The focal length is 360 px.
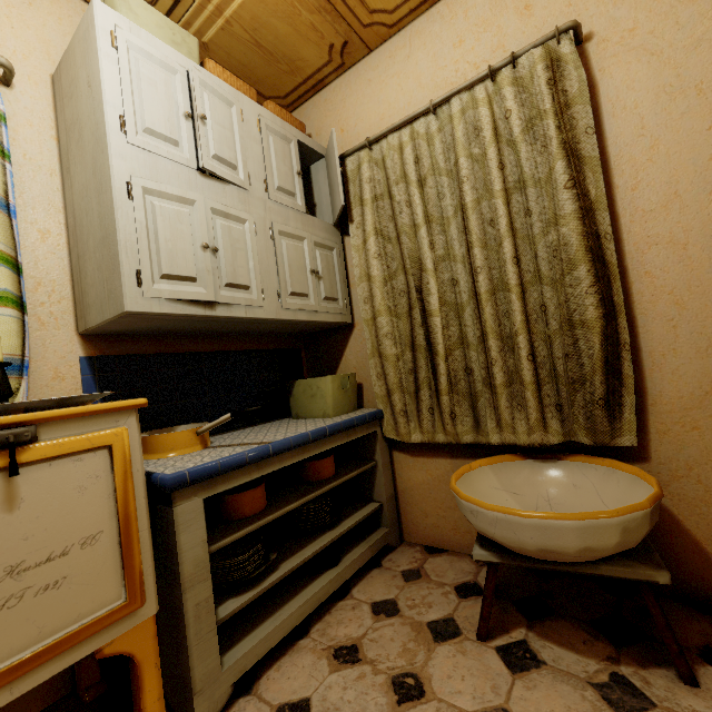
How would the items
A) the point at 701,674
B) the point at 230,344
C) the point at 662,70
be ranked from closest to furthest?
the point at 701,674, the point at 662,70, the point at 230,344

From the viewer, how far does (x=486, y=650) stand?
1.28m

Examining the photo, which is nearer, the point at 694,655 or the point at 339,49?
the point at 694,655

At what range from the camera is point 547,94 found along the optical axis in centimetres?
146

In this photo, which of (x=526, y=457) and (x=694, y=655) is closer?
(x=694, y=655)

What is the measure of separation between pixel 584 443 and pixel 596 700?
32.8 inches

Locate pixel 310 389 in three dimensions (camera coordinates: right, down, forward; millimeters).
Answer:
(-258, 194, 2037)

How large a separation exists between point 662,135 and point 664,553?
5.44 feet

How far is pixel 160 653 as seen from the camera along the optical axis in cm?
120

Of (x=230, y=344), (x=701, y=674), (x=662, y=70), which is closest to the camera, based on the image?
(x=701, y=674)

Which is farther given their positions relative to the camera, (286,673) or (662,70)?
(662,70)

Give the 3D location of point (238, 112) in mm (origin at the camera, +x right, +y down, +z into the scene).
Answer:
(-561, -1161, 1700)

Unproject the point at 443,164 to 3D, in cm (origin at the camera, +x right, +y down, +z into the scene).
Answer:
(45, -99, 185)

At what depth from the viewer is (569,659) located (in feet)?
3.96

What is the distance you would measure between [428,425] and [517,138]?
56.3 inches

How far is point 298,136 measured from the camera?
205cm

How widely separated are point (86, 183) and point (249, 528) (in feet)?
4.78

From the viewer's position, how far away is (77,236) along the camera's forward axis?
144 cm

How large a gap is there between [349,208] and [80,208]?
1.31 meters

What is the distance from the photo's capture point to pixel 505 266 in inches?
64.4

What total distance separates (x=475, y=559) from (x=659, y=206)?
5.03 feet

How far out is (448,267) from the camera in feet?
5.95

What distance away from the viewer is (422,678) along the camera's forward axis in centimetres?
120
